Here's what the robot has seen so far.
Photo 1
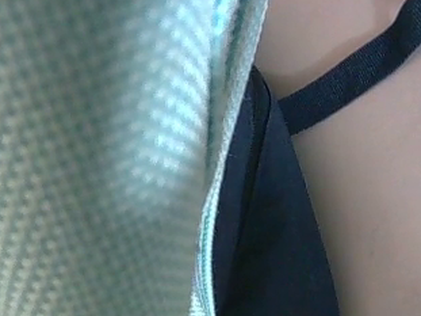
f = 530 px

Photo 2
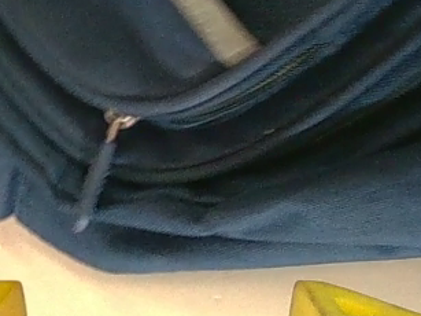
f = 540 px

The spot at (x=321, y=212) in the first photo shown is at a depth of 310 millimeters.
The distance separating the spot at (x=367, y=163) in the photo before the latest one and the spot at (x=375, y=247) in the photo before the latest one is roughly 44 millimeters.
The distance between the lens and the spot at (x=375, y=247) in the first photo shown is 287 millimeters.
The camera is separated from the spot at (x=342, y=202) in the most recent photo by 156 millimeters.
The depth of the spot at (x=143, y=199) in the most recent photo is 178 millimeters.
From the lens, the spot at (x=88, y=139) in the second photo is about 182 millimeters away.
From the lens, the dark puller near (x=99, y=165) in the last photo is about 173 millimeters away.
